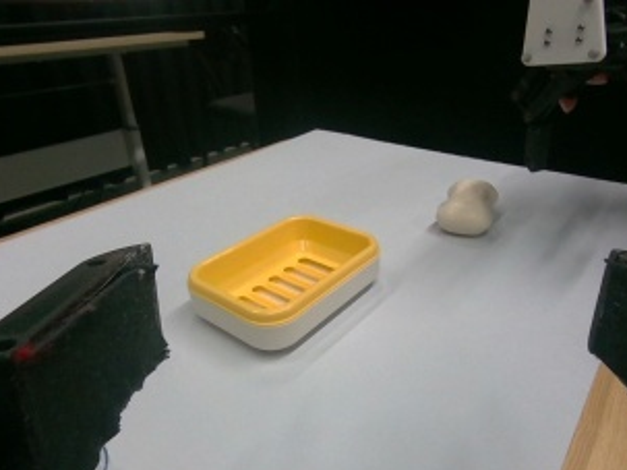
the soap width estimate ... 0.05 m
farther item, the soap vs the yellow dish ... The soap
